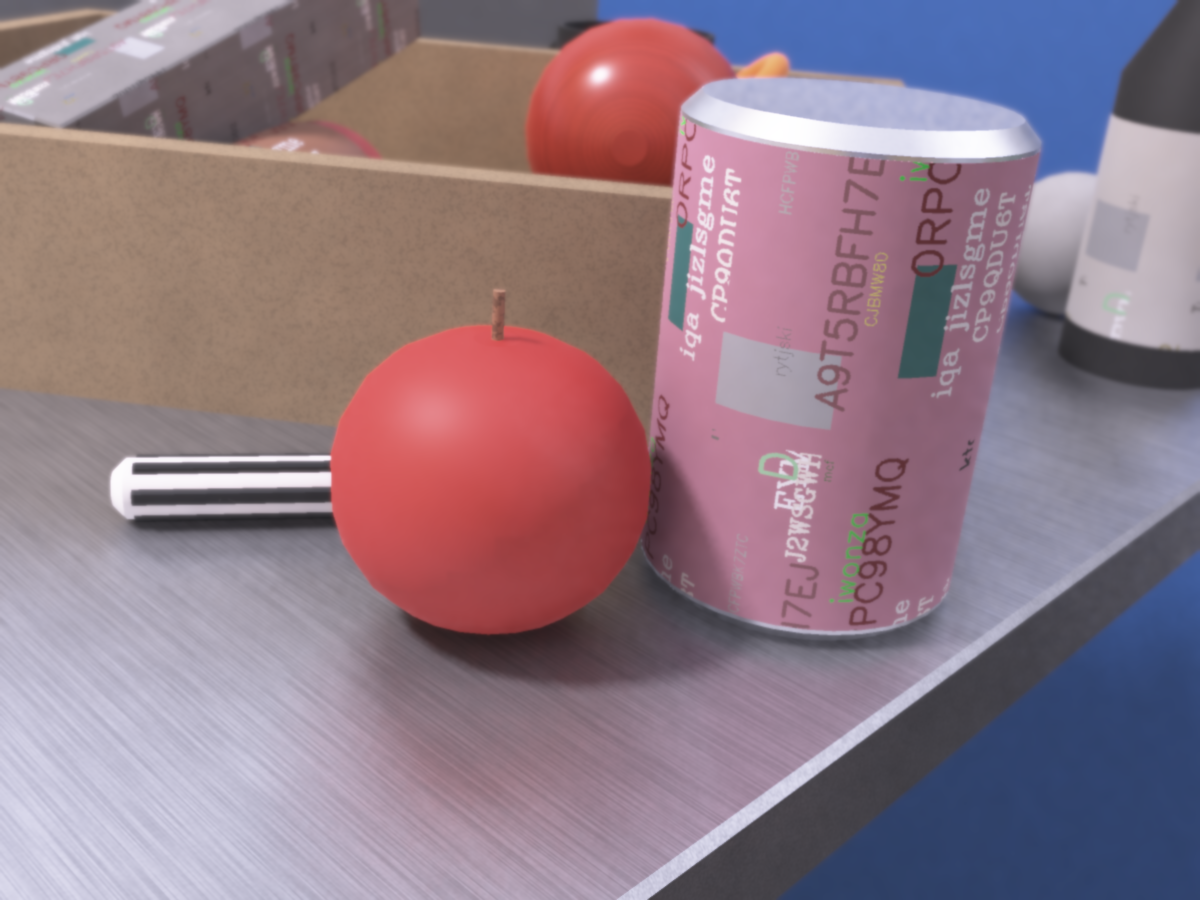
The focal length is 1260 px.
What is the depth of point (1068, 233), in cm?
48.6
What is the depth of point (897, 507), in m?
0.26
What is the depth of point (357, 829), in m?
0.21
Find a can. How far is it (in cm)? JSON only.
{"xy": [829, 347], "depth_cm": 24.4}
